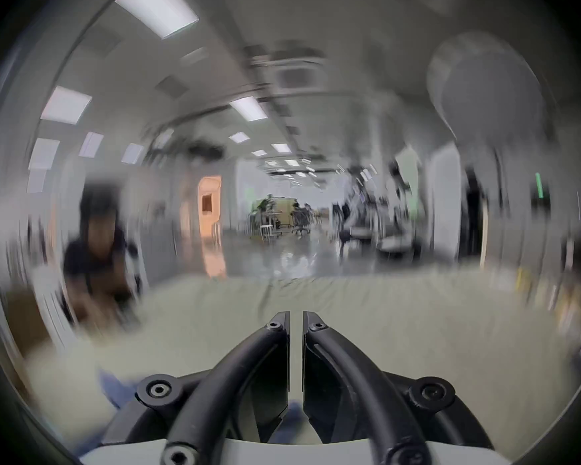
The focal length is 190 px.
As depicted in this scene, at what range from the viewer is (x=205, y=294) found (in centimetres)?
83.1

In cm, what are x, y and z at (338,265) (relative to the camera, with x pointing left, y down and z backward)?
(-75.1, 51.4, -288.9)

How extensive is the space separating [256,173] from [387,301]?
5.216m

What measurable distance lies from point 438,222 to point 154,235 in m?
4.258

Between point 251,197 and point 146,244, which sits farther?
point 251,197

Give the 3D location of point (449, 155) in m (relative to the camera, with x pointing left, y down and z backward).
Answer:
(-2.318, -1.131, -1.963)

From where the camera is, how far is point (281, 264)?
3.197 meters

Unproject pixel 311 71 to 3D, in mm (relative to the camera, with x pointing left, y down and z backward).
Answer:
(-323, -2721, -2424)

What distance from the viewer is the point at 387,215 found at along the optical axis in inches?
104.98

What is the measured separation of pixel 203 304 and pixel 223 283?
248 mm

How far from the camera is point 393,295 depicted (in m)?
0.706

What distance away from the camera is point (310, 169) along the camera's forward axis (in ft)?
16.695

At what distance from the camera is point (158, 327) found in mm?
525

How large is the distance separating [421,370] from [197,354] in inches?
22.90

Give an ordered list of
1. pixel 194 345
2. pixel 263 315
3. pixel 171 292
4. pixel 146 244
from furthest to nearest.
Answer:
pixel 146 244 > pixel 171 292 > pixel 263 315 > pixel 194 345

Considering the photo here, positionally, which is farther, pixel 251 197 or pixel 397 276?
pixel 251 197

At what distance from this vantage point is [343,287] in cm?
85.8

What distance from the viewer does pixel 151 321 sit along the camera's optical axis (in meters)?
0.556

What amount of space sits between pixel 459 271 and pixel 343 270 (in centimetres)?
184.8

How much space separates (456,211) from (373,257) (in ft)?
5.168

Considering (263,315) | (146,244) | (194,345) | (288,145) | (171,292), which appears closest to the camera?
(194,345)

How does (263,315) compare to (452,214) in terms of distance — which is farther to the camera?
(452,214)

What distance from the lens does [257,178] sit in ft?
17.378
